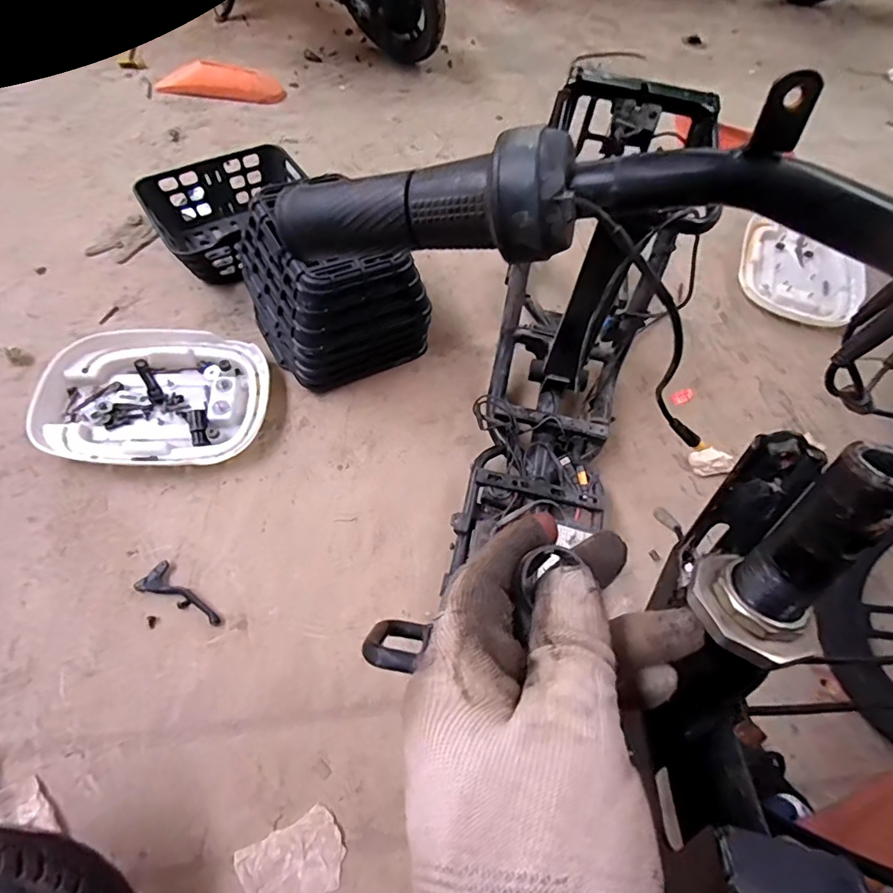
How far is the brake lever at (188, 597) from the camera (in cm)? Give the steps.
Edge pixels: (135, 582), (223, 623)
Real size ≈ 13.9 cm
Size in pixels = √((223 - 135)² + (623 - 582)²) = 97 px
Focal length ≈ 500 px
Distance = focal length × real size / size in pixels = 500 × 13.9 / 97 = 71.6 cm
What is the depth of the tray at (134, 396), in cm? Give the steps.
Edge pixels: (32, 396), (270, 396)
Real size ≈ 41.6 cm
Size in pixels = 270 - 32 = 238 px
Distance = focal length × real size / size in pixels = 500 × 41.6 / 238 = 87.4 cm
